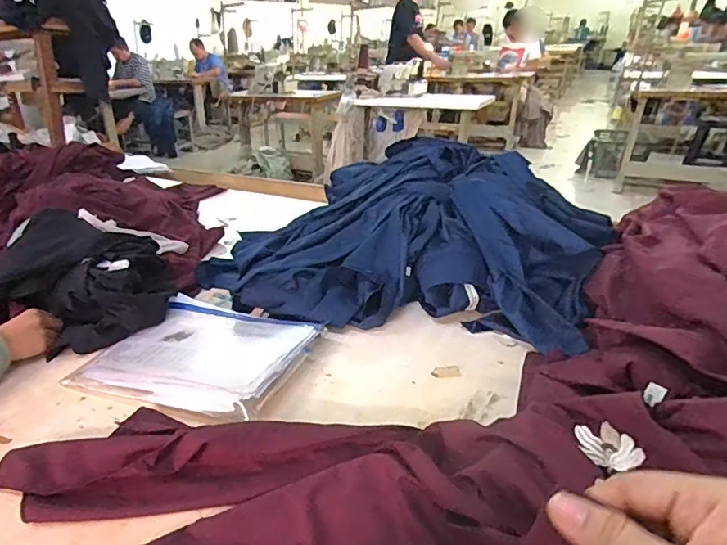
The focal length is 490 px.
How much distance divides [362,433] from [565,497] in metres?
0.382

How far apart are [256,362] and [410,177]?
0.509 m

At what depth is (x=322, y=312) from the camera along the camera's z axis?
2.630ft

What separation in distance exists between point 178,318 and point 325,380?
0.988 ft

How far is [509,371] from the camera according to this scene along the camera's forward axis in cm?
72.7

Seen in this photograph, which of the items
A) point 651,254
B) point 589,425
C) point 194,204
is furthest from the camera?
point 194,204

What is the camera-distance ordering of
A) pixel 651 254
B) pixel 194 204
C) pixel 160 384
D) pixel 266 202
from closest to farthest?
1. pixel 160 384
2. pixel 651 254
3. pixel 194 204
4. pixel 266 202

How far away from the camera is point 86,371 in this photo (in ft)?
2.265

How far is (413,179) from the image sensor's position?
98.6 cm

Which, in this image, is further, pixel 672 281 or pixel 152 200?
pixel 152 200

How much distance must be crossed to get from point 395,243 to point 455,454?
45.4 centimetres

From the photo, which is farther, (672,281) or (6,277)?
(6,277)

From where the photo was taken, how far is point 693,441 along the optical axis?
430mm

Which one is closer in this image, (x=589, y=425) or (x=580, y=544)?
(x=580, y=544)

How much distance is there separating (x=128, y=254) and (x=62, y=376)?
0.808 ft

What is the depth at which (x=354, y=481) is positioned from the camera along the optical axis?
50.1 centimetres

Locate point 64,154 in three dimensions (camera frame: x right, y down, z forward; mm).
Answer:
(-849, -337, 1304)

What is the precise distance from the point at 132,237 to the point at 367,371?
1.639ft

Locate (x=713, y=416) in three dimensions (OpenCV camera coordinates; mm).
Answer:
(272, 115, 427)

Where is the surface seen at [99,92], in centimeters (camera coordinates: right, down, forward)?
(-115.1, -78.5, 202.9)

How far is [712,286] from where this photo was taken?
0.639 metres

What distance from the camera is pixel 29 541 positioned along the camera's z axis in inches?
17.73

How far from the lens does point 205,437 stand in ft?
1.740
